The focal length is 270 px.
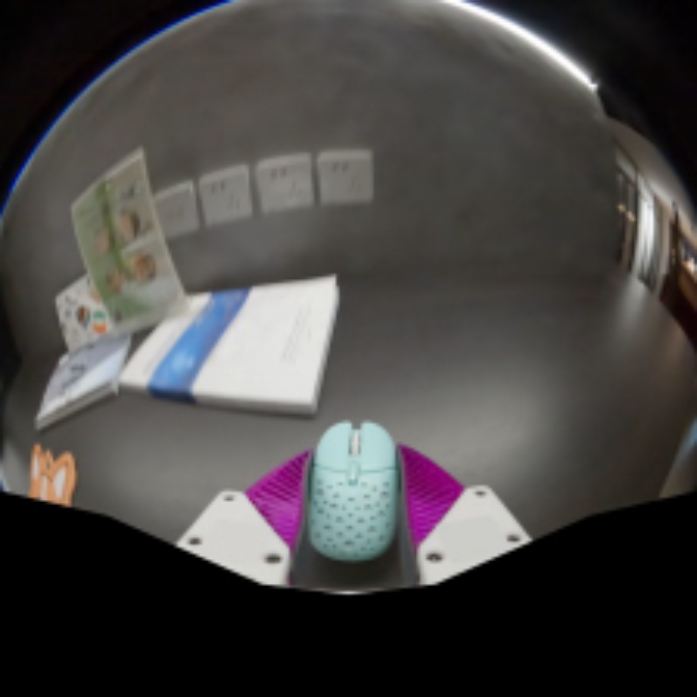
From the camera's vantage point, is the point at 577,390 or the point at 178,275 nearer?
the point at 577,390

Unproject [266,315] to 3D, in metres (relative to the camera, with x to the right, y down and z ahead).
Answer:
(-0.115, -0.044, 0.364)

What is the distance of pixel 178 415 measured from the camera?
0.870 ft

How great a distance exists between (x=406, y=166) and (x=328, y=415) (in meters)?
0.415

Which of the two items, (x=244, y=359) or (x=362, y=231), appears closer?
(x=244, y=359)

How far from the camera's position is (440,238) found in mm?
477

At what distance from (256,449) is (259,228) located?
1.183 ft

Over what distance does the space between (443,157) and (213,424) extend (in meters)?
0.540

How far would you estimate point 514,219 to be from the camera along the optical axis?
0.457m

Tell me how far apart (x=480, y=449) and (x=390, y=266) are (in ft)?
1.252

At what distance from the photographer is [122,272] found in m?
0.334

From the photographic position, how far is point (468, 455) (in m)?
0.215

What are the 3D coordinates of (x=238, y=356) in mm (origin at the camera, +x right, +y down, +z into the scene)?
(-132, 10, 305)

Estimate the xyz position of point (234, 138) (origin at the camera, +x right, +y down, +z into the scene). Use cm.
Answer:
(-18.6, -34.2, 31.2)

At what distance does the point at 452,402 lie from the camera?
0.265 m

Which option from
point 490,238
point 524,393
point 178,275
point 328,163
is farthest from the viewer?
point 490,238

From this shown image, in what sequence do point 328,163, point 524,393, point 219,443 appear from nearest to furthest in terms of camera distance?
point 219,443
point 524,393
point 328,163

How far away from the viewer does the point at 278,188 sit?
15.03 inches

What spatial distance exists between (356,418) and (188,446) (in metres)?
0.179

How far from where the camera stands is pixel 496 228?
471 millimetres

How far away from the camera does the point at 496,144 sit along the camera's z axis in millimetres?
353

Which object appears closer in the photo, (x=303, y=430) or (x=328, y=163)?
(x=303, y=430)

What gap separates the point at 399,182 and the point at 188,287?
1.447 feet
